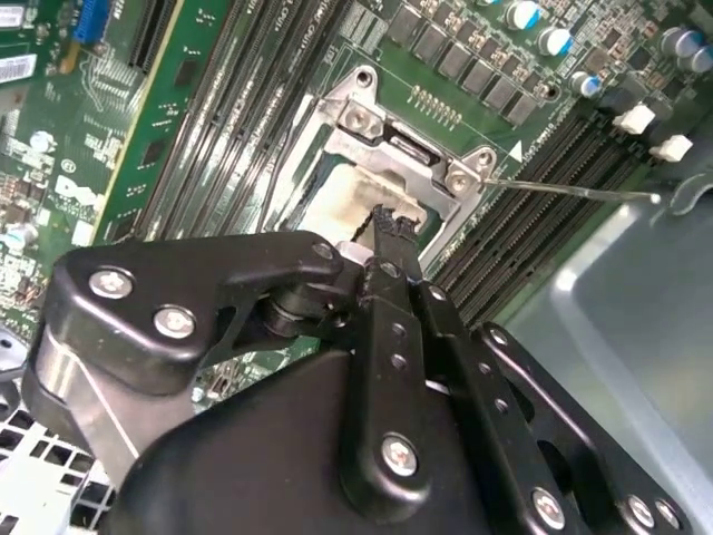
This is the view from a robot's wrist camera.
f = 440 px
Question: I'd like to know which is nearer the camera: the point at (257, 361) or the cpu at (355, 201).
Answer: That's the cpu at (355, 201).

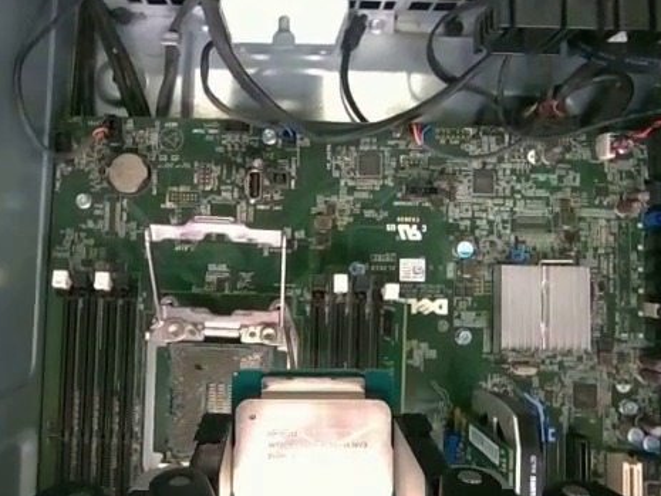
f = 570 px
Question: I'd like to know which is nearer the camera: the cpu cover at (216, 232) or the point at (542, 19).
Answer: That's the point at (542, 19).

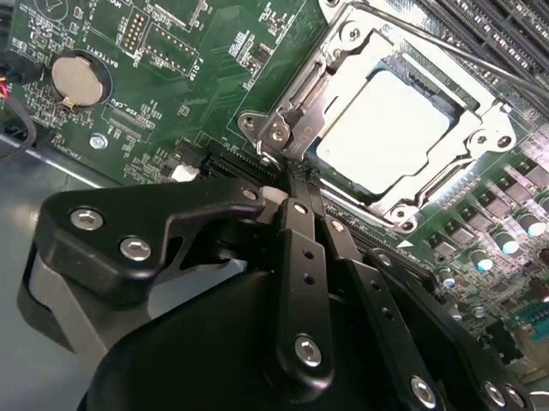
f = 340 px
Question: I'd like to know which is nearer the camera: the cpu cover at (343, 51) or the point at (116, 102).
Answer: That's the cpu cover at (343, 51).

